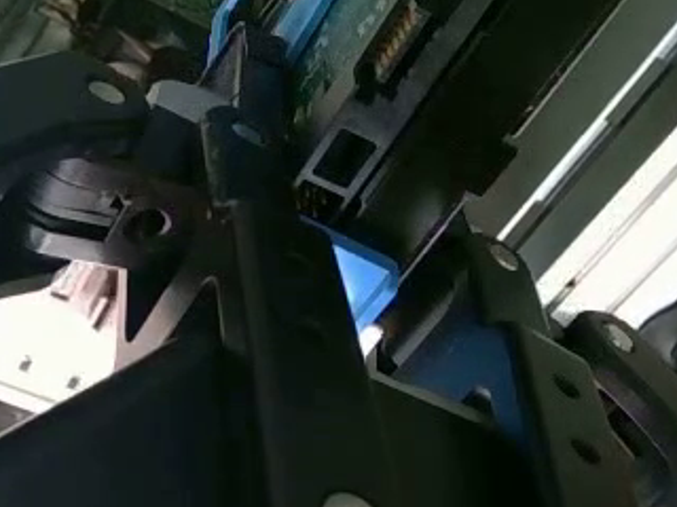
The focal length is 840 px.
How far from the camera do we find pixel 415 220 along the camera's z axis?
0.128m

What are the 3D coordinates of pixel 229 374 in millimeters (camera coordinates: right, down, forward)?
(-10, 11, 80)

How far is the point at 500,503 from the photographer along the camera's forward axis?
0.284 ft

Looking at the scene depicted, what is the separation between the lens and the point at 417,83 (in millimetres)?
116

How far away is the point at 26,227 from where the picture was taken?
10.2 cm

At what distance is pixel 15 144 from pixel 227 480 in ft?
0.144

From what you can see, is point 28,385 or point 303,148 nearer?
point 303,148

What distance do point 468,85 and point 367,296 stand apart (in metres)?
0.036

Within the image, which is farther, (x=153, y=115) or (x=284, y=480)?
(x=153, y=115)

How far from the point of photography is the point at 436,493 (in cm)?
8.3

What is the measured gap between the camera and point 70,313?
622mm

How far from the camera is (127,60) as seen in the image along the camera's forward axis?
365mm

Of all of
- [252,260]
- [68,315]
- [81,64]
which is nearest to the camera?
[252,260]

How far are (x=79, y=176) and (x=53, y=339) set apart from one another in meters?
0.568

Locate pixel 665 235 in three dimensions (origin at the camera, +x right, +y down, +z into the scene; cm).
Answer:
(22.4, -1.4, 59.7)

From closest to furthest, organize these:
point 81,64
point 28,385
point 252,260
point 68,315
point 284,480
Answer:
point 284,480 < point 252,260 < point 81,64 < point 68,315 < point 28,385

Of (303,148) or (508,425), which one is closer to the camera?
(508,425)

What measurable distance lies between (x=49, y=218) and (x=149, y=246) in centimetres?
1.3

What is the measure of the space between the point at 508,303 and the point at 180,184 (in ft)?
0.157

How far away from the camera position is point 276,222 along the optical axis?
96 millimetres

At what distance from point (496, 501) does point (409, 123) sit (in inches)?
2.13

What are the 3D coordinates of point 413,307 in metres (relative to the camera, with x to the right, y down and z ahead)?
(0.011, 0.008, 0.130)

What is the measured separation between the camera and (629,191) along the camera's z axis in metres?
0.573
